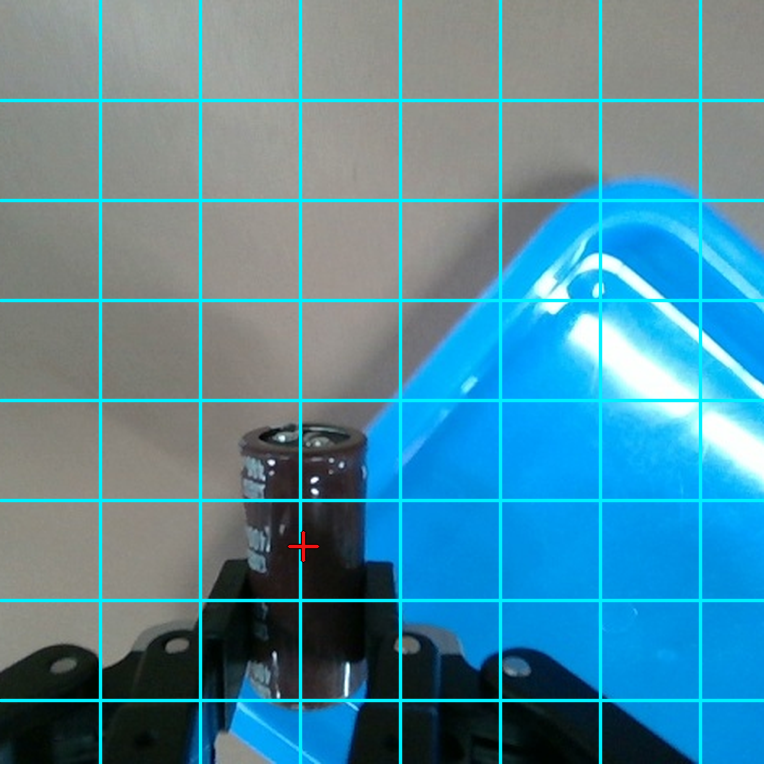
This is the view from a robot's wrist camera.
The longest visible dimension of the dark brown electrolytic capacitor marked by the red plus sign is 6.8 cm.
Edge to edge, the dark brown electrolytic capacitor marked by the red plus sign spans 2.7 cm.
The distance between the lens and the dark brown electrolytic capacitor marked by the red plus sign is 14.1 cm.
